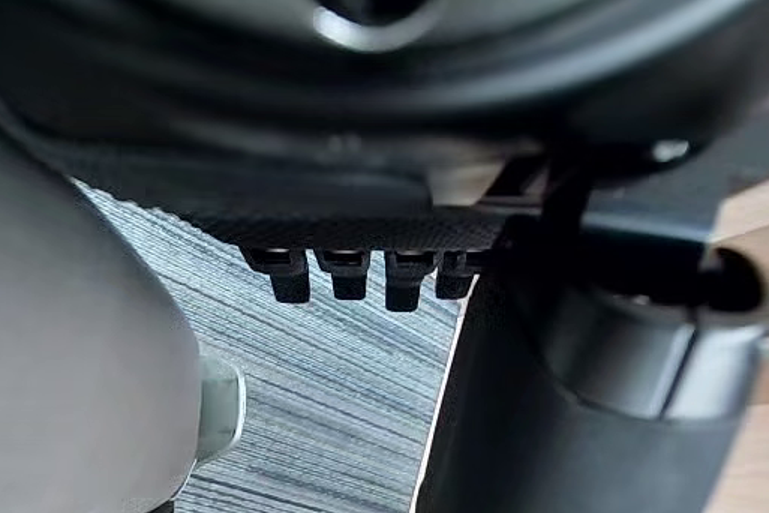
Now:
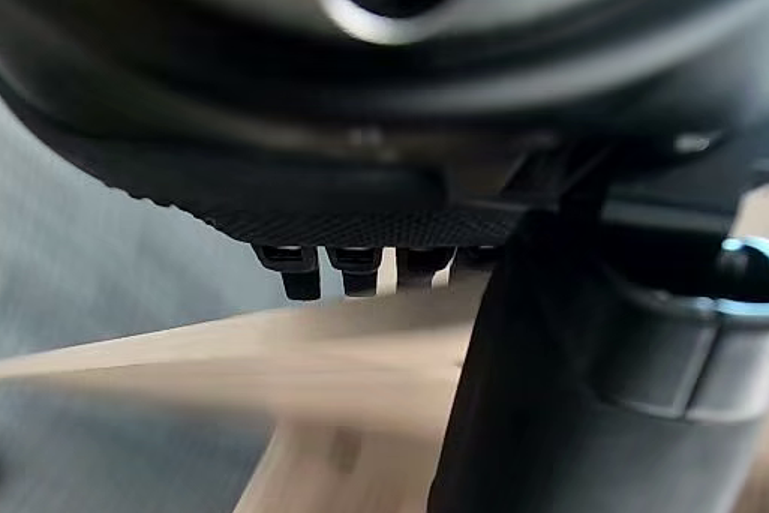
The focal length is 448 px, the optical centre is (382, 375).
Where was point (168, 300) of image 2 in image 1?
hidden
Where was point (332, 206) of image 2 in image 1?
on the gripper
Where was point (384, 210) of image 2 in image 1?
on the gripper
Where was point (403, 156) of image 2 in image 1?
on the gripper
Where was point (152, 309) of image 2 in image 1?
hidden
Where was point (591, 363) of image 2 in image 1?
on the gripper
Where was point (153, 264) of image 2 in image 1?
hidden
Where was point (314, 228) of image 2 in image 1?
on the gripper
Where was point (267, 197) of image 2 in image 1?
on the gripper
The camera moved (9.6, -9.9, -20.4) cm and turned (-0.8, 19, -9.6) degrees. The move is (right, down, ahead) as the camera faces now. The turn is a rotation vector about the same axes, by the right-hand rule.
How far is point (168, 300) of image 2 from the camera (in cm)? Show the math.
Match in image 1: hidden, so can't triangulate
Depth by eye ≈ 68.4 cm
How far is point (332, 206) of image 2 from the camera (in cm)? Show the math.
Match in image 1: it moves with the camera, so can't triangulate
Depth by eye ≈ 6.3 cm
